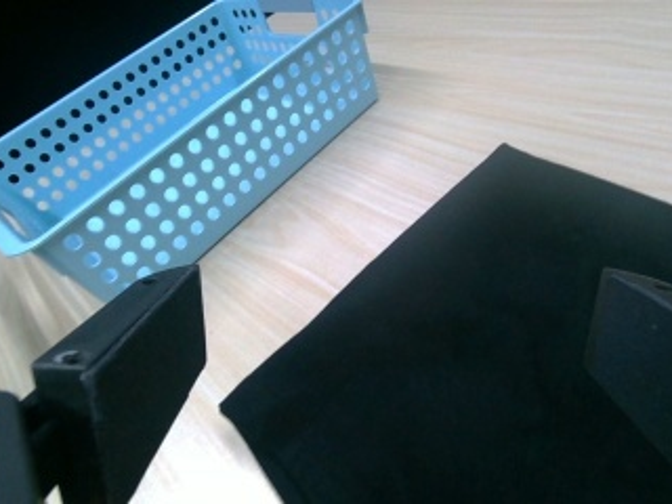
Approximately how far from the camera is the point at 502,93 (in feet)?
1.13

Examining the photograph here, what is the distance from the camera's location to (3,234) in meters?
0.27

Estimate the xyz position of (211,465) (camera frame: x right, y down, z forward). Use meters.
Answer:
(-0.060, 0.102, 0.219)

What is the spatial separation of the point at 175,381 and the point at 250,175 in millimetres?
264

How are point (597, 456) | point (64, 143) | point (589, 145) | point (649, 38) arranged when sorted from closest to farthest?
1. point (597, 456)
2. point (589, 145)
3. point (649, 38)
4. point (64, 143)

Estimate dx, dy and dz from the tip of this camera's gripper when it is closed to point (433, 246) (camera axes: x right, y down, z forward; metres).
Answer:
(0.042, -0.009, 0.140)

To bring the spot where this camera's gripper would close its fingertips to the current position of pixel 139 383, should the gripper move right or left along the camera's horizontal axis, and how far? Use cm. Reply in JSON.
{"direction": "left", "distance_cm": 4.2}

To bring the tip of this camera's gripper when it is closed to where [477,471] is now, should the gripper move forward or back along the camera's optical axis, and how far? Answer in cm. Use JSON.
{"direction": "forward", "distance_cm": 6.5}

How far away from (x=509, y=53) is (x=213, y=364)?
0.34 m

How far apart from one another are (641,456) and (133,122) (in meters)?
0.47

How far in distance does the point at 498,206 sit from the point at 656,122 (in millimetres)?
120

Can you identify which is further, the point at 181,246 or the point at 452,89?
the point at 452,89

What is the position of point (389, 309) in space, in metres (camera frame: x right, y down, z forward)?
(0.028, 0.029, 0.233)

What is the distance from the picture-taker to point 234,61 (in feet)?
1.64

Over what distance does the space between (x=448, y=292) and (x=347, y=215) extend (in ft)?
0.33

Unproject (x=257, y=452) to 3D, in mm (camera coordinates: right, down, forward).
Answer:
(-36, 93, 212)

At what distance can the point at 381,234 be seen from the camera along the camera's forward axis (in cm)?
28.7

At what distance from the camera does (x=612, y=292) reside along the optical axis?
0.08 metres

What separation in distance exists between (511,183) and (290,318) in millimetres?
148

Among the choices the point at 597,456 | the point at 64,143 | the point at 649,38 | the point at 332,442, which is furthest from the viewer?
the point at 64,143

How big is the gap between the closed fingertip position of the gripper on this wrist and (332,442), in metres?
0.12

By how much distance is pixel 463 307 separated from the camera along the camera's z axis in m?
0.23

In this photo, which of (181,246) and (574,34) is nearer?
(181,246)

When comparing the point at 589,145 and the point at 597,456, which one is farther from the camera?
the point at 589,145

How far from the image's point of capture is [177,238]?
309 mm

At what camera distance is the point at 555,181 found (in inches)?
9.78

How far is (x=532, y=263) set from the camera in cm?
22.8
